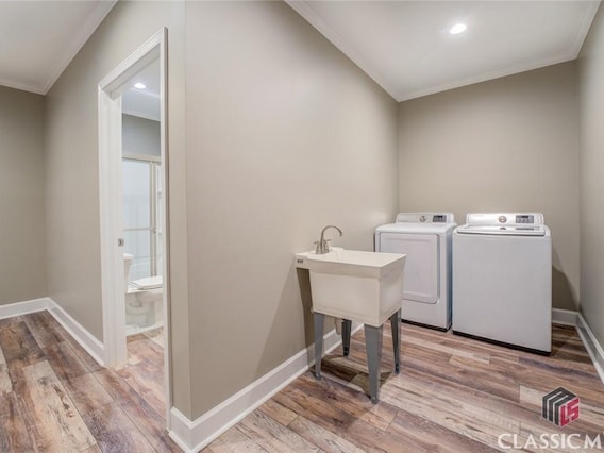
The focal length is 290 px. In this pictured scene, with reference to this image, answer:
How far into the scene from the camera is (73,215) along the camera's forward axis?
2.51m

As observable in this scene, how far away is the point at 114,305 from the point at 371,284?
71.9 inches

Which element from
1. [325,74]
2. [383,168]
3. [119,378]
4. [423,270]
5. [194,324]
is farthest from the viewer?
[383,168]

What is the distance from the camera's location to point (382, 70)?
3025 mm

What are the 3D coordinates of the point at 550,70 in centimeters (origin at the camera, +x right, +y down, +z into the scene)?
(243, -153, 295)

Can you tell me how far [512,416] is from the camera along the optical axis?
63.9 inches

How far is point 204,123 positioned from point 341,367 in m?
1.84

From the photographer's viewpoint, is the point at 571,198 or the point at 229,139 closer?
the point at 229,139

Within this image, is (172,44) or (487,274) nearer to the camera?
(172,44)

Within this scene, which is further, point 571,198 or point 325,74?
point 571,198

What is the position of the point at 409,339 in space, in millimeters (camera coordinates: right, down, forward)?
(950, 1007, 2606)

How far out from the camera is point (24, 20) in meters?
2.08

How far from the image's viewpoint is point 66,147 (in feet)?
8.60

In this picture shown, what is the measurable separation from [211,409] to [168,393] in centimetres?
24

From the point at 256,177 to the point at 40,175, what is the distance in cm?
326

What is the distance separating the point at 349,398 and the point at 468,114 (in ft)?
10.6

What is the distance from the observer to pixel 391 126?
142 inches

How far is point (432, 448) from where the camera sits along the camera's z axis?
139cm

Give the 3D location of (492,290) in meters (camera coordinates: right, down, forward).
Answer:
(1.59, 0.54, 2.49)

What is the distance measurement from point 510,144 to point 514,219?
2.86 feet

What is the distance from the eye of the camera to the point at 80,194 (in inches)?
92.8

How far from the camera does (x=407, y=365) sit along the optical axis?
84.9 inches

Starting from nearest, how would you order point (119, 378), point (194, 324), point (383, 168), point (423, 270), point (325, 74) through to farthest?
point (194, 324), point (119, 378), point (325, 74), point (423, 270), point (383, 168)
